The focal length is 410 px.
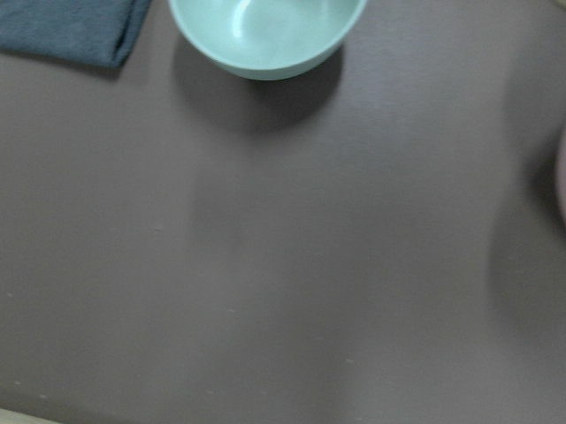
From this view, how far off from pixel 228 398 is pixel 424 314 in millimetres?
151

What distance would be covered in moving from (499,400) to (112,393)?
0.27 m

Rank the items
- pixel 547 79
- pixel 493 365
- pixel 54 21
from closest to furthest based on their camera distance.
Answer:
pixel 493 365, pixel 547 79, pixel 54 21

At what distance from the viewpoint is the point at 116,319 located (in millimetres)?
304

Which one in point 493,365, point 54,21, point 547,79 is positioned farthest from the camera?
point 54,21

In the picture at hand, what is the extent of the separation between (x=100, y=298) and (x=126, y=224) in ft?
0.19

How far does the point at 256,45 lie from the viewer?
1.050 feet

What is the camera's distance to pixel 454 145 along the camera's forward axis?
0.996 feet

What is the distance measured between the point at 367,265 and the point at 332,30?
0.18 metres

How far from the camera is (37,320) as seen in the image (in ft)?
1.01

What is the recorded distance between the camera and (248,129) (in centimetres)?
31.6

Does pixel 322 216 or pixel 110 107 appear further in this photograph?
pixel 110 107

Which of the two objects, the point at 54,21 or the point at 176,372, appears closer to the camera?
the point at 176,372

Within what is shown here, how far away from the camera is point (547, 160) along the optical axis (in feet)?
0.97

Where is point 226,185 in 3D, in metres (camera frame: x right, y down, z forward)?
(-0.044, -0.020, 0.312)

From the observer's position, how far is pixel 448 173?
30.1 centimetres

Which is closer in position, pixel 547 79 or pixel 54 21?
pixel 547 79

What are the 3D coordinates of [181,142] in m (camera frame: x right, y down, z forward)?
(-0.080, -0.053, 0.319)

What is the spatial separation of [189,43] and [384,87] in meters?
0.16

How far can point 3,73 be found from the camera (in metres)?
0.34

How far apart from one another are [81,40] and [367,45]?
0.743ft

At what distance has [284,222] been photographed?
1.000ft

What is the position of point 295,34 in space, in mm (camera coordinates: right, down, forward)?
(9, -139, 320)
